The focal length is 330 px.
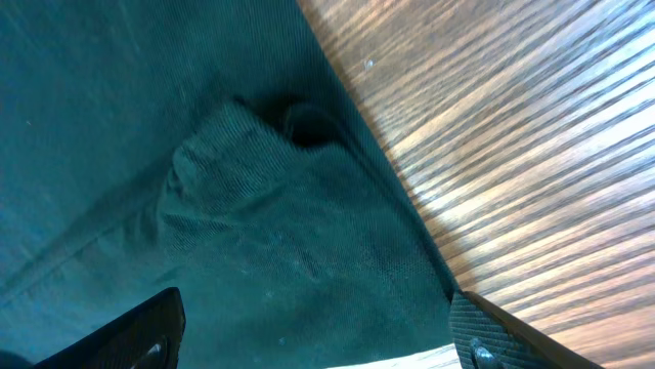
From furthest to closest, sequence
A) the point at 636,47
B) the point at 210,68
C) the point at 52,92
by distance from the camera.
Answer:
the point at 52,92 → the point at 210,68 → the point at 636,47

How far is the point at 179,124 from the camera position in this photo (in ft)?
0.423

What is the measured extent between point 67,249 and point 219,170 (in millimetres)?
128

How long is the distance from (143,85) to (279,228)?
7.6 cm

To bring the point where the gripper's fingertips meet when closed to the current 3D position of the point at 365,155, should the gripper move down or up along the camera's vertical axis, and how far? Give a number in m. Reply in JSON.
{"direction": "up", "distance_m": 0.045}

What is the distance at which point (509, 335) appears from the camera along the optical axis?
0.068 metres

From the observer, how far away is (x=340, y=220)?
0.423 ft

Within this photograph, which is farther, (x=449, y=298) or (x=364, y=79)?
(x=449, y=298)

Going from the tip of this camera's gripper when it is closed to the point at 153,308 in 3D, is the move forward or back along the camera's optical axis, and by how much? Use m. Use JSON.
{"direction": "back", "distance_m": 0.018}

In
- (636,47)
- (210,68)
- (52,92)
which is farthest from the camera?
(52,92)

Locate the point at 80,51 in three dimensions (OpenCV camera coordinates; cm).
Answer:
(-9.2, -5.0, 12.4)

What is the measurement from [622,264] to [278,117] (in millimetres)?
131

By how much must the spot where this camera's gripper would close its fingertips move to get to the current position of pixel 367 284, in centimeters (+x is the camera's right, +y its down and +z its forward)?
(1.9, 0.8, 4.5)

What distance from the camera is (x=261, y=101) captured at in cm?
11.7

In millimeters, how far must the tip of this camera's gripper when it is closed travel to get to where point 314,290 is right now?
57

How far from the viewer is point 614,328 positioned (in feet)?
0.418

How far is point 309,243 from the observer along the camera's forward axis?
0.138m

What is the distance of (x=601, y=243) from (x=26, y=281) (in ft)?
0.989

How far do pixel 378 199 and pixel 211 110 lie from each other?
70 mm

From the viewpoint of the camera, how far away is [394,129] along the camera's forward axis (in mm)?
111

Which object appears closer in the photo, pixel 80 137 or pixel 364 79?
pixel 364 79

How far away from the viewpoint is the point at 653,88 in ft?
0.294

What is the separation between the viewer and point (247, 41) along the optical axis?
4.28 inches

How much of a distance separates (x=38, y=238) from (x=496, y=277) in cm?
23.5

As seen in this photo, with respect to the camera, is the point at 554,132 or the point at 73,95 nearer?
the point at 554,132

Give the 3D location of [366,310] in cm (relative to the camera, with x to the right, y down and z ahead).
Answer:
(1.9, 5.6, 14.8)

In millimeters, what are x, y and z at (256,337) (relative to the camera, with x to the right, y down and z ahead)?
(-37, 83, 178)
